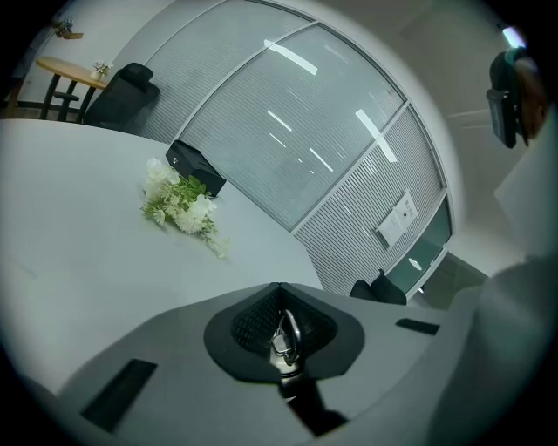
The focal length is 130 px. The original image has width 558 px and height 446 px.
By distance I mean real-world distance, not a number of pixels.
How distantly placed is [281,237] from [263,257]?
1.001 ft

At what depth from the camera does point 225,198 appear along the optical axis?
0.54 m

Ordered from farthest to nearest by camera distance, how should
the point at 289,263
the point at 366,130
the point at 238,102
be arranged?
the point at 366,130
the point at 238,102
the point at 289,263

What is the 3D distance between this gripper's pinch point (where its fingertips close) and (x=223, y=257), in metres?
0.20

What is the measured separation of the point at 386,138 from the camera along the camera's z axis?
75.2 cm

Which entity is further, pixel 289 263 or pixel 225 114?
pixel 225 114

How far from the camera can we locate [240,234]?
0.40 metres

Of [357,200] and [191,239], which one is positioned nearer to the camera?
[191,239]

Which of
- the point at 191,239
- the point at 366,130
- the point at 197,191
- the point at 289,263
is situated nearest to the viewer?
the point at 191,239

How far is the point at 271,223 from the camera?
2.497 feet

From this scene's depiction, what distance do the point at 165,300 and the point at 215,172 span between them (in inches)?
17.73

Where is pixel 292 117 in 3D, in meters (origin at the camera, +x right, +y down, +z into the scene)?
(0.096, -0.673, 0.720)

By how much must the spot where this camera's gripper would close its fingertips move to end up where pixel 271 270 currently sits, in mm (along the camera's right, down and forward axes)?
(-26, 90, 252)

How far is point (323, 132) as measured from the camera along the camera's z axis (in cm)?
75.4

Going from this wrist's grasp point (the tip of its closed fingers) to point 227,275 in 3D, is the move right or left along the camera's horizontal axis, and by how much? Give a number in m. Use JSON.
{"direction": "left", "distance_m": 0.104}

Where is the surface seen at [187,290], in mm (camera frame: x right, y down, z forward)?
(-129, 100, 152)

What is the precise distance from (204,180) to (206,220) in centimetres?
19.2

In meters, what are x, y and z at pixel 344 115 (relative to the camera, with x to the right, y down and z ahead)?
(0.470, -0.738, 0.713)

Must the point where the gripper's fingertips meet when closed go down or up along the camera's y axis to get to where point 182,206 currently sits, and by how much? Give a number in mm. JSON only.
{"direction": "up", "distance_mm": 80}

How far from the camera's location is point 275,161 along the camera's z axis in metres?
0.80

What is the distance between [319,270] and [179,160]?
1.15m

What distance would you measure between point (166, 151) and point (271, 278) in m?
0.65

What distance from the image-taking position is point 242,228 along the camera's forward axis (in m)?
0.44

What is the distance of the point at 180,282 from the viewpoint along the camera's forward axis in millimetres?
153

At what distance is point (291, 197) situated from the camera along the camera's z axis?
2.872 feet

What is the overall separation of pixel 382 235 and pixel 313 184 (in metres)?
0.79

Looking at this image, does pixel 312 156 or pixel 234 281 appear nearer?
pixel 234 281
